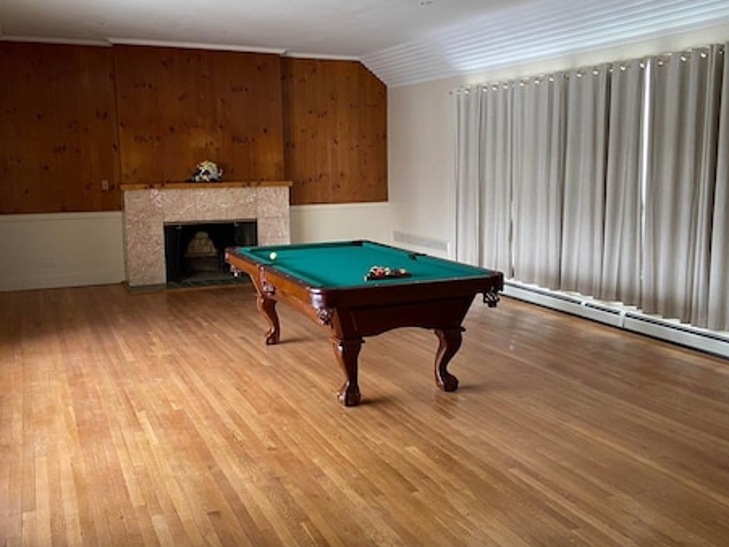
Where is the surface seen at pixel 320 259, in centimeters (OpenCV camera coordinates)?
(-34, -11, 563)

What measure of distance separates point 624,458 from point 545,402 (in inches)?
35.4

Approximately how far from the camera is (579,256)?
22.0 ft

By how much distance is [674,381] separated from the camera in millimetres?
4818

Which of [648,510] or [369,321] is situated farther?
[369,321]

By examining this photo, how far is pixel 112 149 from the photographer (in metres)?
8.79

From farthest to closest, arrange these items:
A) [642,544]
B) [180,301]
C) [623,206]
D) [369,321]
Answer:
[180,301] → [623,206] → [369,321] → [642,544]

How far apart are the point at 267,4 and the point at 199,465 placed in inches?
168

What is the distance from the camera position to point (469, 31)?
734 centimetres

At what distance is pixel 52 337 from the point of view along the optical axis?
6322 millimetres

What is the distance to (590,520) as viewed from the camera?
298 cm

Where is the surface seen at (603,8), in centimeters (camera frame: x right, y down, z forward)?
(196, -216, 576)

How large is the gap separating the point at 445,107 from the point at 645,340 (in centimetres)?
426

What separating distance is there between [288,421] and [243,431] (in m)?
0.27

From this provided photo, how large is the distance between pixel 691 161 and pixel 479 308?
104 inches

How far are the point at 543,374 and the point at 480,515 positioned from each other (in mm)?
2148

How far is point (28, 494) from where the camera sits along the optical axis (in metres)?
3.34

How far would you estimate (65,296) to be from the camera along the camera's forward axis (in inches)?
321

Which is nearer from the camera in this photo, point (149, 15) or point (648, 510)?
point (648, 510)

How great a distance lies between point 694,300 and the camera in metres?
5.46

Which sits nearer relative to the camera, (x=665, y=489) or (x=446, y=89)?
(x=665, y=489)

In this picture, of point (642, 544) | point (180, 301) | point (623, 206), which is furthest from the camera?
point (180, 301)

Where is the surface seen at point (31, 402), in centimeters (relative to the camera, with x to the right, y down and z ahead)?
(-207, 80, 462)
